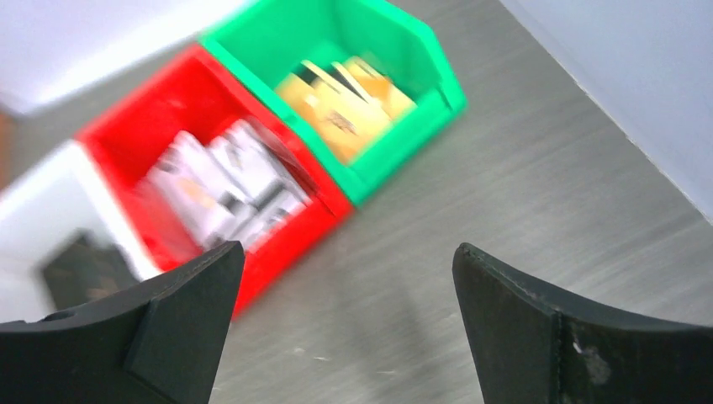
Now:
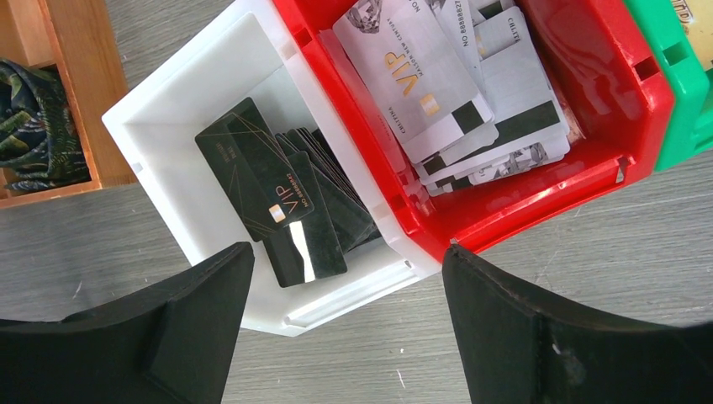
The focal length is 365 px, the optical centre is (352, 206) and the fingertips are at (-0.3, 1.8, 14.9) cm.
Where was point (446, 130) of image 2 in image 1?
[219, 214]
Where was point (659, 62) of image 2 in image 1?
[287, 126]
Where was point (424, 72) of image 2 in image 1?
[203, 184]
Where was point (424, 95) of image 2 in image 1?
[203, 197]
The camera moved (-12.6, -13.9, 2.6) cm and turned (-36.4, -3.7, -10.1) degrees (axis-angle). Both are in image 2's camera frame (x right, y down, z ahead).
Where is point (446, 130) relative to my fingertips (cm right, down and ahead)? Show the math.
Match in image 1: (219, 214)
Lens distortion: small
Corrected for the turn = (219, 214) rotated by (36.4, 3.7, 10.1) degrees = (242, -77)
Disparity in y = -77 − 130 = -207 px
Pixels from centre = -77 − 206 = -283 px
Depth = (focal length × move down − pixels from centre × move ahead) ÷ disparity = (365 × (-13.9) − (-283) × 2.6) ÷ (-207) = (-5073.5 − (-735.8)) ÷ (-207) = -4337.7 ÷ (-207) = 21.0 cm
Right of the camera = (x − centre x) × depth ÷ focal length = (446 − 352) × 21.0 ÷ 365 = 5.4 cm
Down from the camera = (y − centre y) × depth ÷ focal length = (130 − 206) × 21.0 ÷ 365 = -4.4 cm
From the fingertips = (right, down, depth) − fingertips = (5.4, -4.4, 21.0) − (-0.3, 1.8, 14.9) = (5.7, -6.2, 6.1) cm
Between the fingers? no
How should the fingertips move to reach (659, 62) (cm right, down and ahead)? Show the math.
Match in image 1: (287, 126)
Lens distortion: small
Corrected for the turn = (287, 126) rotated by (36.4, 3.7, 10.1) degrees = (336, -222)
Disparity in x = 336 − 659 = -323 px
Pixels from centre = 336 − 352 = -16 px
Depth = (focal length × move right − pixels from centre × move ahead) ÷ disparity = (365 × (-12.6) − (-16) × 2.6) ÷ (-323) = (-4599 − (-41.6)) ÷ (-323) = -4557.4 ÷ (-323) = 14.1 cm
Right of the camera = (x − centre x) × depth ÷ focal length = (659 − 352) × 14.1 ÷ 365 = 11.9 cm
Down from the camera = (y − centre y) × depth ÷ focal length = (62 − 206) × 14.1 ÷ 365 = -5.6 cm
From the fingertips = (right, down, depth) − fingertips = (11.9, -5.6, 14.1) − (-0.3, 1.8, 14.9) = (12.2, -7.4, -0.8) cm
Between the fingers? no
